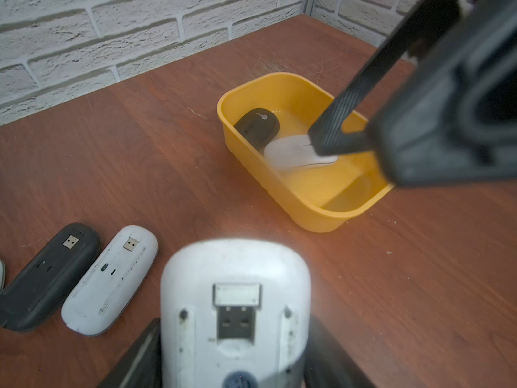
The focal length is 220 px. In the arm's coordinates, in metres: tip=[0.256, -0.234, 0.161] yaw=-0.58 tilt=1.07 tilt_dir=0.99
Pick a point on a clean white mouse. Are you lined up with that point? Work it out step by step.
Clean white mouse: pixel (96, 302)
Where the gripper would land if lowered vertically: (235, 321)
Offset right in the picture ≈ -0.138 m
Offset up in the picture ≈ 0.032 m
Picture right, in the arm's axes = (cos(yaw), sin(yaw)) = (cos(-0.58), sin(-0.58)) = (0.836, -0.548)
Picture up, in the arm's axes = (-sin(yaw), cos(yaw)) = (0.548, 0.836)
Move = offset right · picture right + offset up · picture up = -0.138 · (0.836, -0.548) + 0.032 · (0.548, 0.836) = (-0.098, 0.102) m
New position = tip + move = (0.256, -0.234) + (-0.098, 0.102) = (0.158, -0.132) m
Distance to move = √((-0.098)² + 0.102²) = 0.141 m
Lined up (within 0.02 m)? 0.141 ≥ 0.02, so no
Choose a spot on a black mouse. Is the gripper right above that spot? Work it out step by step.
Black mouse: pixel (258, 124)
Where the gripper would land if lowered vertically: (235, 321)
Offset right in the picture ≈ 0.037 m
Offset up in the picture ≈ 0.272 m
Picture right, in the arm's axes = (cos(yaw), sin(yaw)) = (cos(-0.58), sin(-0.58)) = (0.836, -0.548)
Picture up, in the arm's axes = (-sin(yaw), cos(yaw)) = (0.548, 0.836)
Move = offset right · picture right + offset up · picture up = 0.037 · (0.836, -0.548) + 0.272 · (0.548, 0.836) = (0.180, 0.207) m
New position = tip + move = (0.256, -0.234) + (0.180, 0.207) = (0.436, -0.027) m
Distance to move = √(0.180² + 0.207²) = 0.274 m
Lined up (within 0.02 m)? 0.274 ≥ 0.02, so no
